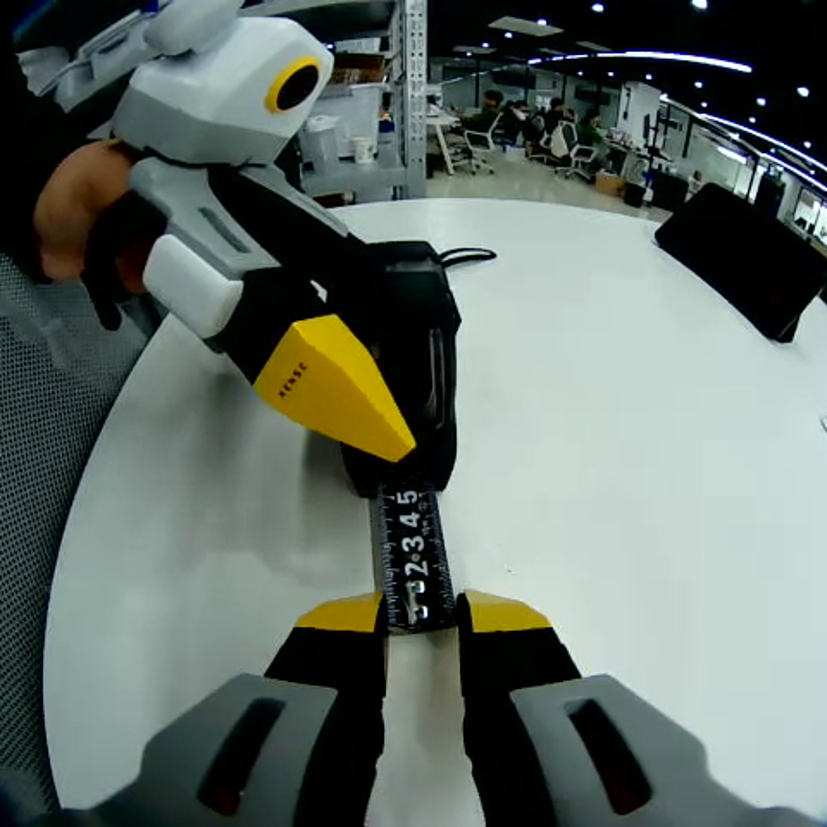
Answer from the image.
Determine the physical width of the tape measure located at column 419, row 595. Answer in inches. Just the number.
=> 0.9
